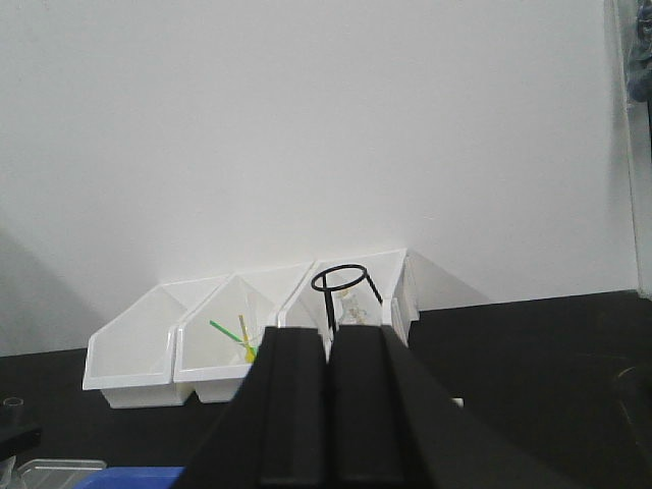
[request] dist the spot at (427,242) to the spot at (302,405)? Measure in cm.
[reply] 71.7 cm
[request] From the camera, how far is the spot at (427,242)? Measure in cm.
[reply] 78.7 cm
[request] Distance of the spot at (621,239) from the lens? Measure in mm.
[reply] 712 mm
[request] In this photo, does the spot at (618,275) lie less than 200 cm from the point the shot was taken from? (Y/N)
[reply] Y
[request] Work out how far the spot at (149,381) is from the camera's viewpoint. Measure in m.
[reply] 0.717 m
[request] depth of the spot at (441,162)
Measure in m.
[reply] 0.739 m
